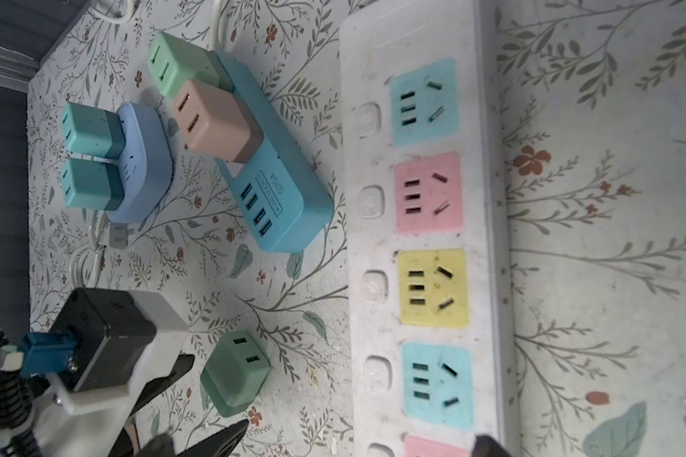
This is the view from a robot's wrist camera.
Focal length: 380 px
Prompt: Suppose the long white power strip and the green plug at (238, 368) switched positions. On which side of the long white power strip would the green plug then be, right or left?
Response: right

Prompt: Tap the long white power strip on its left side, camera view. Does the long white power strip end up farther or closer, relative to the green plug?
Response: farther

Prompt: Does the long white power strip fail to be farther from the lens than the green plug?
Response: yes

Prompt: If rows were numbered upward starting from the bottom edge, which of the green plug or the long white power strip would be in a higher-numbered row?
Response: the long white power strip

Prompt: Ranking the objects by how close they appear to the image's bottom edge, closest first, does the long white power strip rank above the green plug?
Response: no

Prompt: Does the long white power strip fail to be farther from the lens than the green plug?
Response: yes

